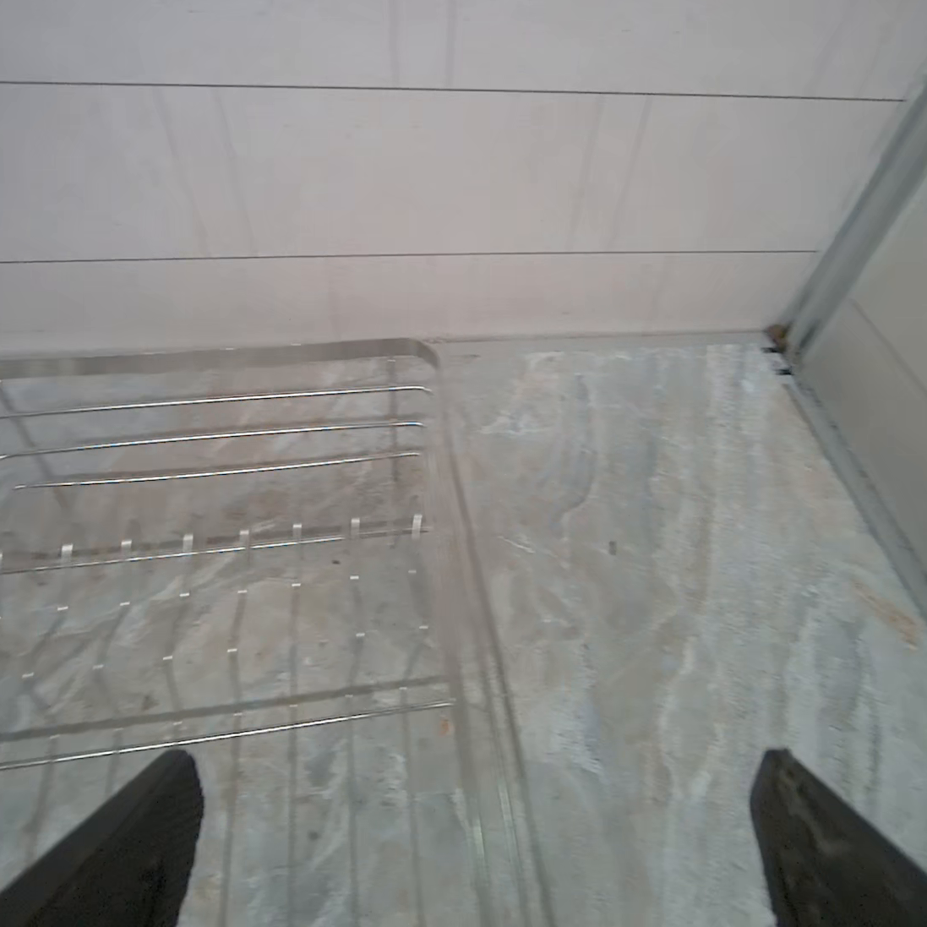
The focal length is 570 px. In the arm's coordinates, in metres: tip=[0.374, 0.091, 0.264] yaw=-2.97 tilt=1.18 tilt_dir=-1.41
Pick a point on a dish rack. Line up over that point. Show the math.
Dish rack: pixel (155, 552)
Spot straight below the gripper: (443, 918)
Gap right in the picture ~ -0.200 m
Gap up in the picture ~ 0.190 m
Picture right, in the arm's axes = (cos(yaw), sin(yaw)) = (cos(-2.97), sin(-2.97)) = (-0.985, -0.171)
Picture up, in the arm's axes = (-sin(yaw), cos(yaw)) = (0.171, -0.985)
Move = gap right * picture right + gap up * picture up = -0.200 * (-0.985, -0.171) + 0.190 * (0.171, -0.985) = (0.229, -0.153) m
New position = tip + move = (0.374, 0.091) + (0.229, -0.153) = (0.603, -0.062) m
Length of the move = sqrt(0.229**2 + (-0.153)**2) = 0.275 m
Lined up already (within 0.02 m)? 0.275 >= 0.02, so no
